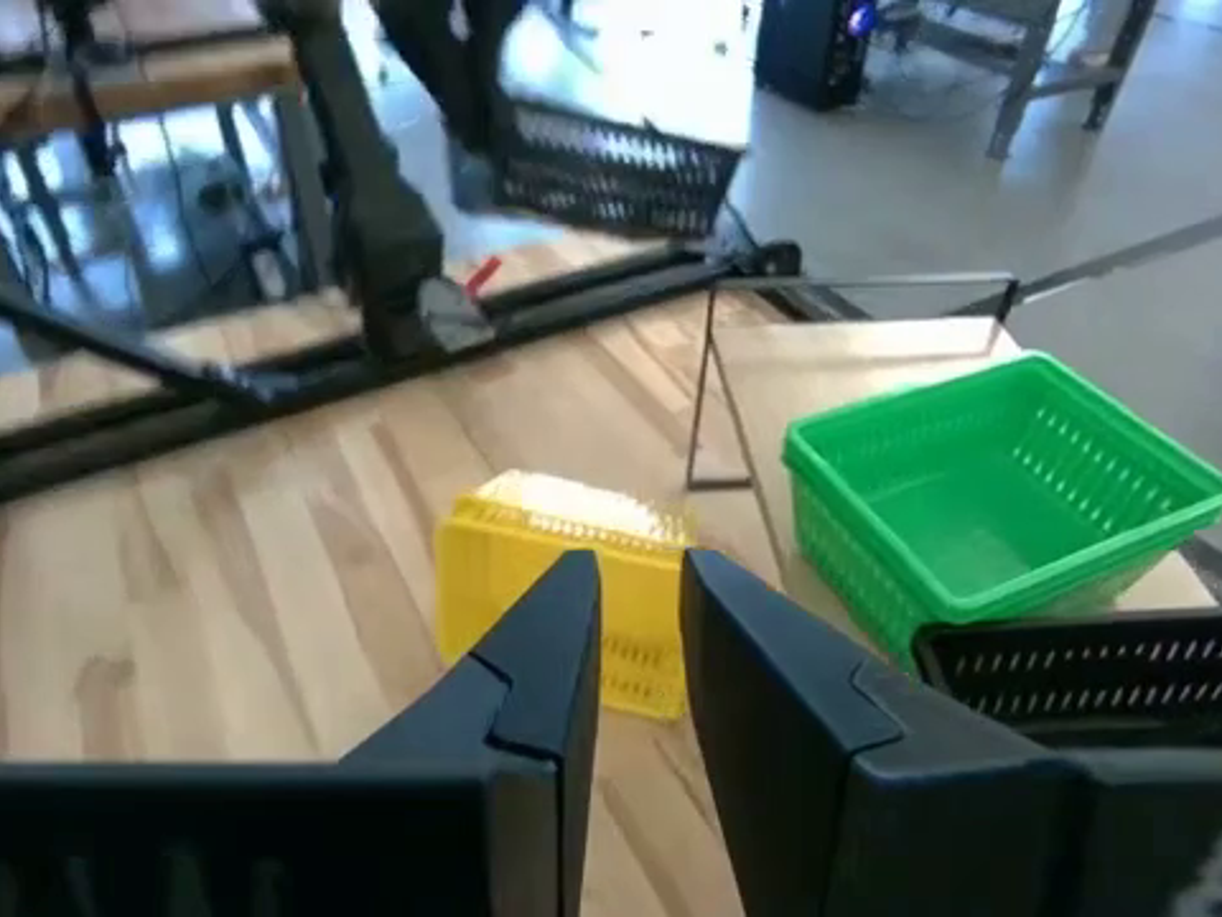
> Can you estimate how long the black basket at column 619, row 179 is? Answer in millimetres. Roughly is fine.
129
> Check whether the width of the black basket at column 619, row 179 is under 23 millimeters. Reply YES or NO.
NO
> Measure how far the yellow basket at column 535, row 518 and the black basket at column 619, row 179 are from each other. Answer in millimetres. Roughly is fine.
191
